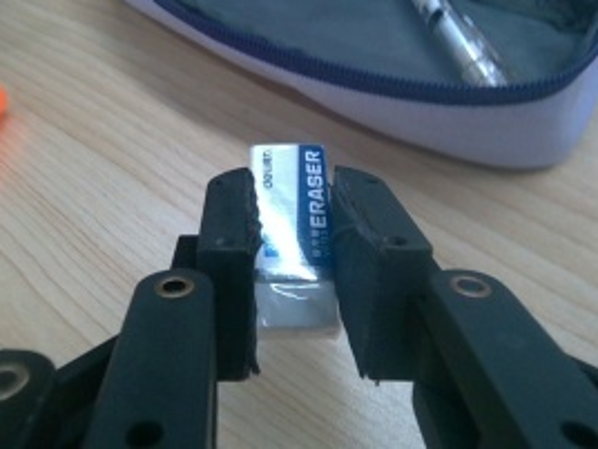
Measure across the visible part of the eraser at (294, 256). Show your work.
Real span ~ 3.7 cm
Opposite edges: (290, 143), (298, 330)
Apparent span = sqrt((298 - 290)**2 + (330 - 143)**2) = 187 px
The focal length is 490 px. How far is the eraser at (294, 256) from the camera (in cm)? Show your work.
Distance from the camera = focal length * real span / apparent span = 490 * 3.7 / 187 = 9.7 cm
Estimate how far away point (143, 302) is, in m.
0.066
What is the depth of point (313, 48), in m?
0.199
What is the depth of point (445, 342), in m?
0.063
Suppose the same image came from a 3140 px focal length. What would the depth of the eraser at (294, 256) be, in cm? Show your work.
Distance from the camera = focal length * real span / apparent span = 3140 * 3.7 / 187 = 62.1 cm
